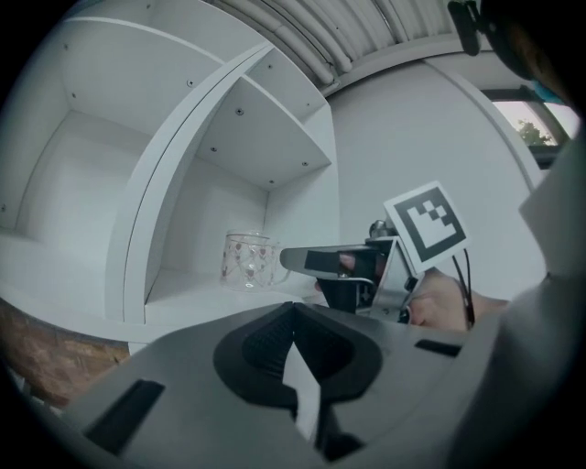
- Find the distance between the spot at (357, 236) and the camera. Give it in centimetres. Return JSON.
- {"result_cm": 57.9}
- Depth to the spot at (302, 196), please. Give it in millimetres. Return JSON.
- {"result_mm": 349}
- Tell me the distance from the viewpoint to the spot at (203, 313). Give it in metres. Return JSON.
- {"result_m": 0.093}
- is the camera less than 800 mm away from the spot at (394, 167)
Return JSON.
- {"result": true}
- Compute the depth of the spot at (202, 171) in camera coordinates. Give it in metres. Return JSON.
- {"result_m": 0.302}
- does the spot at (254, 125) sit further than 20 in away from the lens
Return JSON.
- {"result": false}
